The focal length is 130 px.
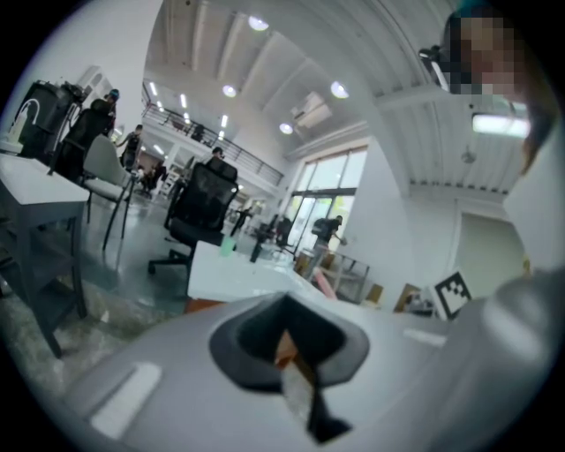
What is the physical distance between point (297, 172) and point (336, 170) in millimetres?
1979

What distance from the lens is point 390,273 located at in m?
1.999

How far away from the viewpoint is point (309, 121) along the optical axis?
4.132 m

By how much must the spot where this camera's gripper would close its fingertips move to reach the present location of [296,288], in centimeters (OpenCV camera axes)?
(5.0, 24.0, 48.0)

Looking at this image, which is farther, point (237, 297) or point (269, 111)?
point (269, 111)

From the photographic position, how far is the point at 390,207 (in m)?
2.356

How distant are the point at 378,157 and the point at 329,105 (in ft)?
8.252

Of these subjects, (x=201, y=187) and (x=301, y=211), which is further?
(x=301, y=211)

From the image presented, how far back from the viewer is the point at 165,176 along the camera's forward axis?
3174 millimetres

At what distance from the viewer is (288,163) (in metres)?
6.698

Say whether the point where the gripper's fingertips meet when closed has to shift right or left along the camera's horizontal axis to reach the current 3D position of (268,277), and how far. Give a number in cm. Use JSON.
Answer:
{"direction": "left", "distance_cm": 7.7}

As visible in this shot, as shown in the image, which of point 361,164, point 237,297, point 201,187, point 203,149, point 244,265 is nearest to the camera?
point 237,297

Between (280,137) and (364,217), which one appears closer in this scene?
(364,217)

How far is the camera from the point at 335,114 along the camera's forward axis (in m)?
3.771

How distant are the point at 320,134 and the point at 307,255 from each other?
5149 mm

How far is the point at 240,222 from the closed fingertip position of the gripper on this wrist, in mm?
1128

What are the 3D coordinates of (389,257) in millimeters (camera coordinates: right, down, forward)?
(2010, 599, 2109)

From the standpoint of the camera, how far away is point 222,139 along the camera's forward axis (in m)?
4.835

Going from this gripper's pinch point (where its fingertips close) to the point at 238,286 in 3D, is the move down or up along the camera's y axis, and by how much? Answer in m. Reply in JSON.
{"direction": "down", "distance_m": 0.144}

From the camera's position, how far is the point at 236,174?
1.321 m

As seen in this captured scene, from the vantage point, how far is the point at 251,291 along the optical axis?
399mm

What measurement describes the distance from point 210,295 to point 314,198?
190.58 inches

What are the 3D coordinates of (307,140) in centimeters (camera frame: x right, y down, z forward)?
(105.0, -376.0, 525.1)

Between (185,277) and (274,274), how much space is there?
0.874 metres

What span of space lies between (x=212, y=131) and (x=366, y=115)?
19.170 ft

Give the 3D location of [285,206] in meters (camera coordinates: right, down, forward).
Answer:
(0.079, -0.876, 5.842)

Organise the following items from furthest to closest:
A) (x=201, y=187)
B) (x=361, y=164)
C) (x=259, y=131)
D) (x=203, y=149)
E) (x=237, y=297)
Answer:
(x=259, y=131) > (x=203, y=149) > (x=361, y=164) > (x=201, y=187) > (x=237, y=297)
